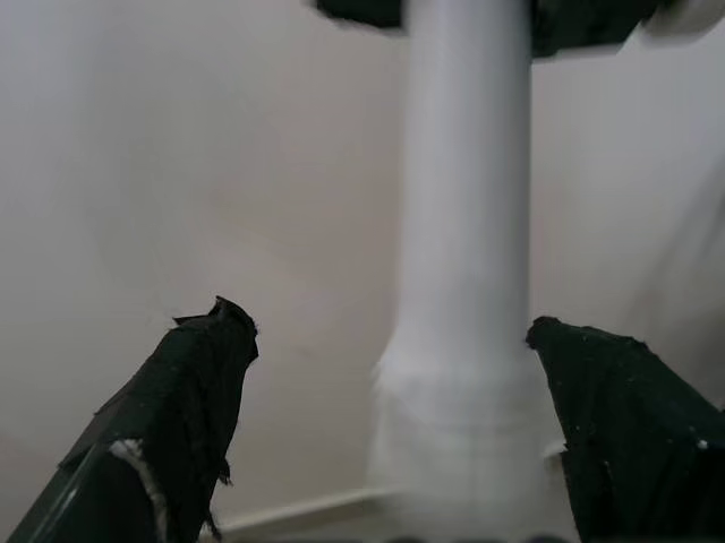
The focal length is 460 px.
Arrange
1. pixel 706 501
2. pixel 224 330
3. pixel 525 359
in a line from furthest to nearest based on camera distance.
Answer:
1. pixel 525 359
2. pixel 224 330
3. pixel 706 501

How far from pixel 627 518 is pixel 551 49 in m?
0.12

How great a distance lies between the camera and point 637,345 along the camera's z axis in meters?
0.08

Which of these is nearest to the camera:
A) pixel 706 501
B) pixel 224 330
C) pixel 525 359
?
pixel 706 501

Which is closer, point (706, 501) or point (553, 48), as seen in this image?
point (706, 501)

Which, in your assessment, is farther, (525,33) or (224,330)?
(525,33)

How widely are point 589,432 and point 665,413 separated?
18 mm

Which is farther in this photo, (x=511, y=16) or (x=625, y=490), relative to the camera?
(x=511, y=16)

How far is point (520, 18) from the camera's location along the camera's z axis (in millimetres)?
117

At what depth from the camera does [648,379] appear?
0.229ft

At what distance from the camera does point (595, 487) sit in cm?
7.6

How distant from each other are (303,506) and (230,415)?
864 millimetres

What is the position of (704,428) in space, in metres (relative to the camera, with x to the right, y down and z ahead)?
(0.044, 0.020, 0.060)

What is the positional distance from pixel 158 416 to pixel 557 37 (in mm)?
130

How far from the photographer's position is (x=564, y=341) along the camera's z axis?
91 millimetres

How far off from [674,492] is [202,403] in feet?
0.23

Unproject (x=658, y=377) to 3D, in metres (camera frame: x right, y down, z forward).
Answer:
(0.045, 0.016, 0.070)

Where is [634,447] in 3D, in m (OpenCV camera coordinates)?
(0.040, 0.026, 0.068)

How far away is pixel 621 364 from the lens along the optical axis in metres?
0.07

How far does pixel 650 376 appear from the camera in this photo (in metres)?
0.07

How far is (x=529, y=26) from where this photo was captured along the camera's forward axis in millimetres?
120

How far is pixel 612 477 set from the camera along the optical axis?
0.07 metres
